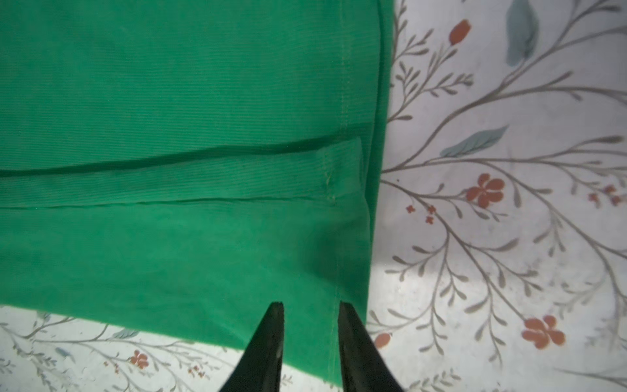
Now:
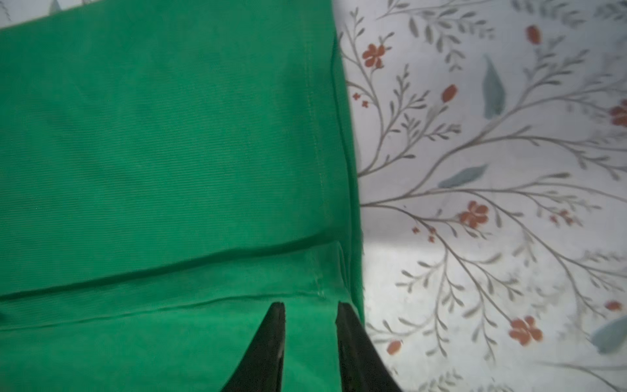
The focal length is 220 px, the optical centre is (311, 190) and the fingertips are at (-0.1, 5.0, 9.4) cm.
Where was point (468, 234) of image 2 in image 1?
[477, 214]
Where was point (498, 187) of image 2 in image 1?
[520, 155]
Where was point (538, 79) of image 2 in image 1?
[587, 6]
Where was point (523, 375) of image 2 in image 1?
[537, 382]
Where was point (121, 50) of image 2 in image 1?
out of view
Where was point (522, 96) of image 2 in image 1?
[561, 31]
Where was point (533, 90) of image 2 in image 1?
[578, 22]
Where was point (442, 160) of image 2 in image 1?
[447, 122]
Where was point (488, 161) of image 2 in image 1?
[509, 122]
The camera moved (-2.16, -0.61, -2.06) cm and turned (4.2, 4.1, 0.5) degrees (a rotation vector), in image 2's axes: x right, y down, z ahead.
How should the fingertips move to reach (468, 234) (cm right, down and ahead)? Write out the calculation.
Same point in image 1: (477, 214)
Lens distortion: small
With the camera's turn undone = (477, 214) rotated by (-4.2, -4.1, -0.5) degrees = (455, 228)
Disparity in x = 455 − 468 = -13 px
Pixels from centre = 455 − 311 = 144 px
Depth = (focal length × move right − pixels from centre × move ahead) / disparity = (220 × (-2.16) − 144 × (-2.06)) / (-13) = (-475.2 − (-296.64)) / (-13) = -178.56 / (-13) = 13.7 cm
Right of the camera ≈ 9.8 cm
Down from the camera ≈ 2.5 cm
From the fingertips = (right, down, depth) − fingertips = (9.8, 2.5, 13.7) − (-0.1, 5.0, 9.4) = (9.9, -2.5, 4.3) cm
Would closing now pinch that exact spot? no
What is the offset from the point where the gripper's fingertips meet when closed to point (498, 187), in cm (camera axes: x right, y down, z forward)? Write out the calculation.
Same point in image 1: (520, 155)
Lens distortion: small, but non-square pixels can throw off triangulation
Depth by eye ≈ 12.9 cm
Right of the camera = (x − centre x) × depth / focal length = (498 − 311) × 12.9 / 220 = 11.0 cm
Down from the camera = (y − centre y) × depth / focal length = (187 − 190) × 12.9 / 220 = -0.2 cm
From the fingertips = (right, down, depth) − fingertips = (11.0, -0.2, 12.9) − (-0.1, 5.0, 9.4) = (11.1, -5.2, 3.5) cm
Would closing now pinch that exact spot? no
